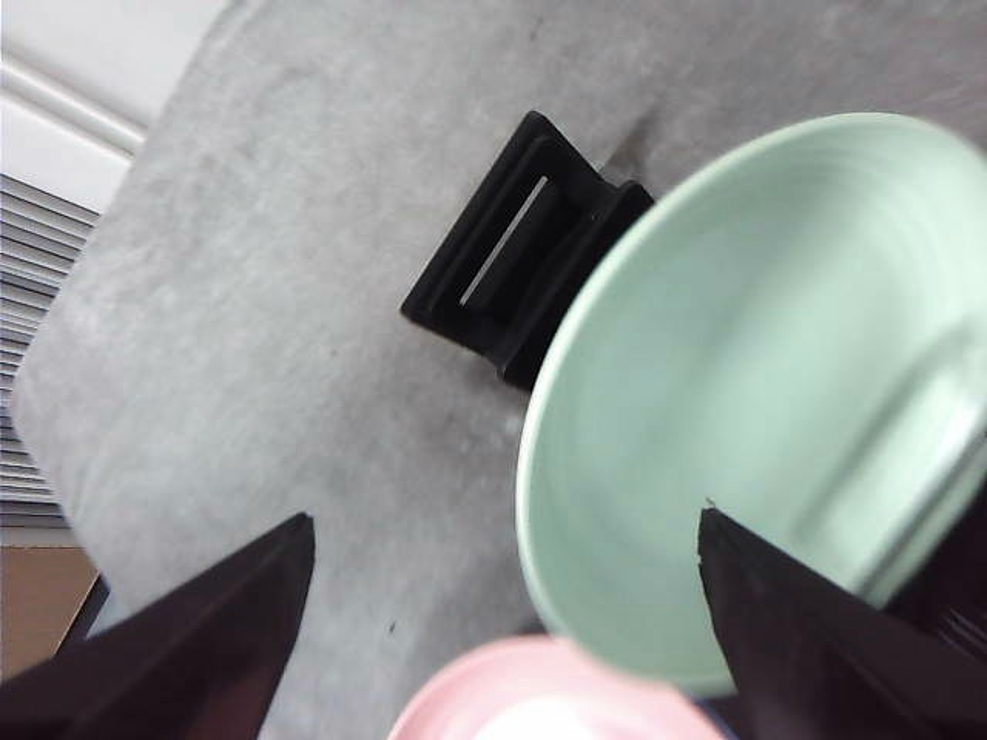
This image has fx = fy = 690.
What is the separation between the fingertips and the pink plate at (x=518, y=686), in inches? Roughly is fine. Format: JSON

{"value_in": 10}

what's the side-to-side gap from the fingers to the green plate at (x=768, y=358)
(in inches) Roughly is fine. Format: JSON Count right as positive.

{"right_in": 4}

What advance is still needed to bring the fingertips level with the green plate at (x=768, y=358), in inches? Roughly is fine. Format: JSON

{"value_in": 5}

